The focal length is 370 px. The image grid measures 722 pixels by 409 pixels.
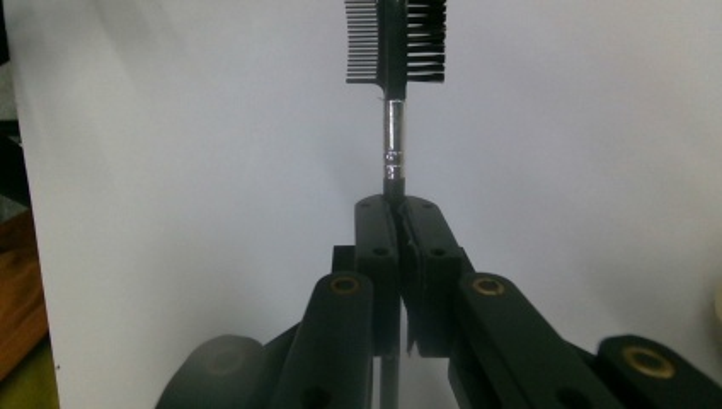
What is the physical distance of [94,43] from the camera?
0.932 feet

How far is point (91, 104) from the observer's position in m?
0.262

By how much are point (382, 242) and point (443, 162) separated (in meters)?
0.124

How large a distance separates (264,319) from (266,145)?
0.099 metres

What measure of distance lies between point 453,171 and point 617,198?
0.075 metres

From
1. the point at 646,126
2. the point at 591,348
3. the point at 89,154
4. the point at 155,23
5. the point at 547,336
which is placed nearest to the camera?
the point at 547,336

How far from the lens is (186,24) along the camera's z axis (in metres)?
0.269

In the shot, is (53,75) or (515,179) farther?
(53,75)

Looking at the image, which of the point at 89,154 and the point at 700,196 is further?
the point at 89,154

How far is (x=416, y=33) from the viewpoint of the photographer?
7.8 cm

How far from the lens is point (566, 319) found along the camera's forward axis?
6.22 inches

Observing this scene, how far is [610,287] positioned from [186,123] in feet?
0.820

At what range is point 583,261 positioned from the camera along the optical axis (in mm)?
164

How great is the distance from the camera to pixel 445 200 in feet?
0.611

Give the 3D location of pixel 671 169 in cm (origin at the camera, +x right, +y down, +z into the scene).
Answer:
(14.3, -1.5, 16.8)

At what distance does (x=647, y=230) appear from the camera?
0.532 feet

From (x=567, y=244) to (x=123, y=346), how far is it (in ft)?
0.757

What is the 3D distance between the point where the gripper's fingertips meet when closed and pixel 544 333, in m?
0.061

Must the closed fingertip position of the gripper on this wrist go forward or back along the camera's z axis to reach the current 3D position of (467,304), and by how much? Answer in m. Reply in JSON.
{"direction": "back", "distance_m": 0.048}

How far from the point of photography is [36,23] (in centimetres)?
30.9

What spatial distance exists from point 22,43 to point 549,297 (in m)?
0.425

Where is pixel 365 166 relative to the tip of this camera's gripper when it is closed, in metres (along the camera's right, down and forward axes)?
(-0.006, -0.027, 0.089)

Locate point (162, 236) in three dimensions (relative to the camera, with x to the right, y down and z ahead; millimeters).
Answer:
(-115, 19, 214)

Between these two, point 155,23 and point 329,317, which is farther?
point 155,23

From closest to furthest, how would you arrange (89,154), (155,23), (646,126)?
(646,126)
(89,154)
(155,23)

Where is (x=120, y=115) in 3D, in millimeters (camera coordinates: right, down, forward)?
(-166, -61, 253)

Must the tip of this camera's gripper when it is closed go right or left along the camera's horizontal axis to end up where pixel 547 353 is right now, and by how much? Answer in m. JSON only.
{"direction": "right", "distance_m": 0.018}
